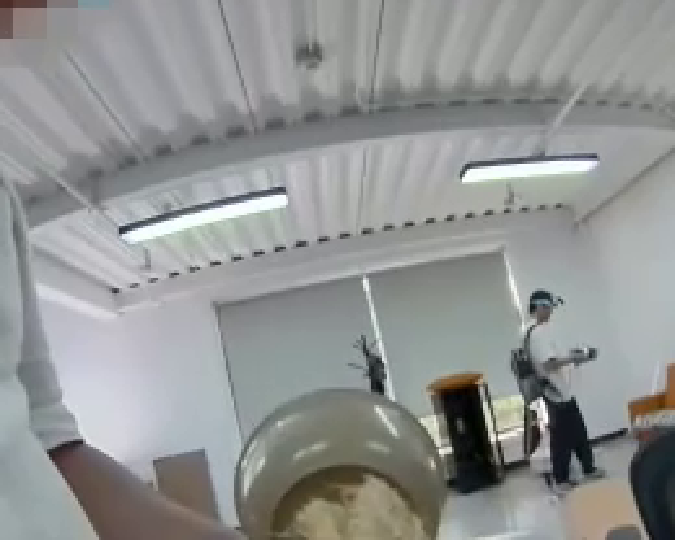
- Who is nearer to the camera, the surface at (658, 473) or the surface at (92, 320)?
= surface at (658, 473)
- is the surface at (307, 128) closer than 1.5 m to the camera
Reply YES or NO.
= NO
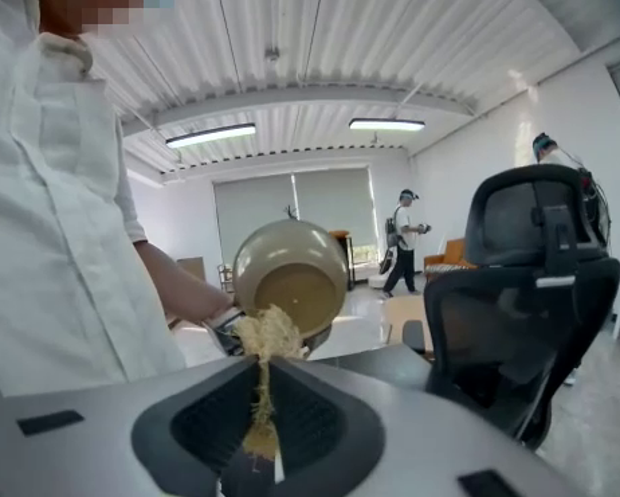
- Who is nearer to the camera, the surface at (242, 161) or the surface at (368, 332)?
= surface at (368, 332)
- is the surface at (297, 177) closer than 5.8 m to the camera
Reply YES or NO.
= YES
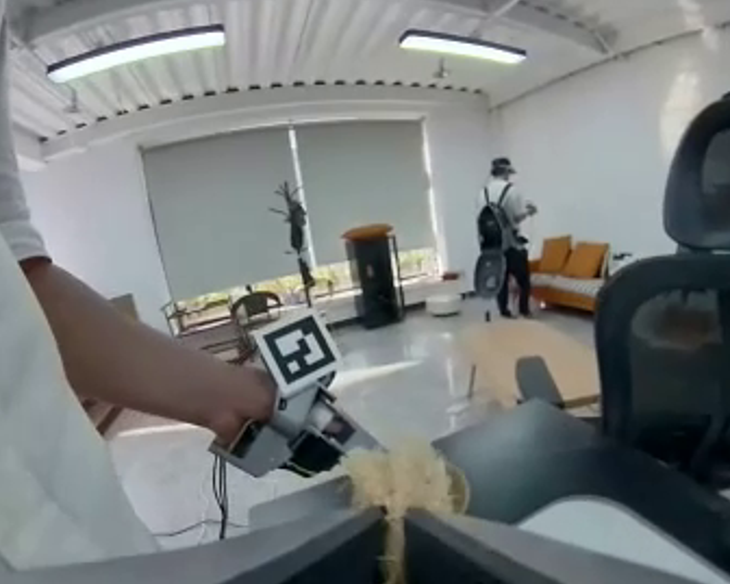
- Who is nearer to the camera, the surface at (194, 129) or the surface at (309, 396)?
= surface at (309, 396)
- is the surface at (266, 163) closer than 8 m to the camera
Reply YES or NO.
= YES
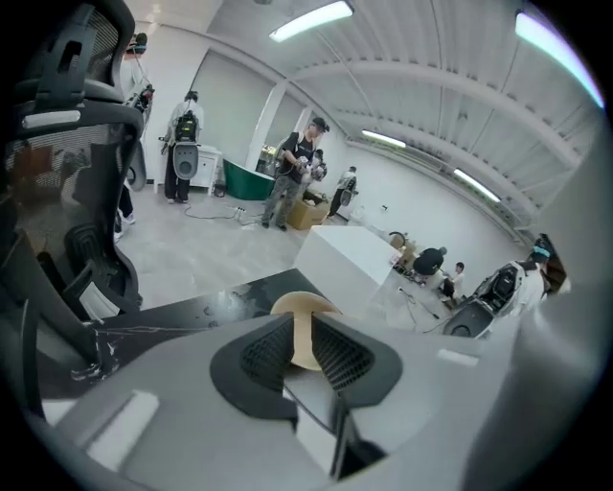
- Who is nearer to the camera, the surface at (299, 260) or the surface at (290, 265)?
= surface at (299, 260)
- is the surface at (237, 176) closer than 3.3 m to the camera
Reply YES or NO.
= YES
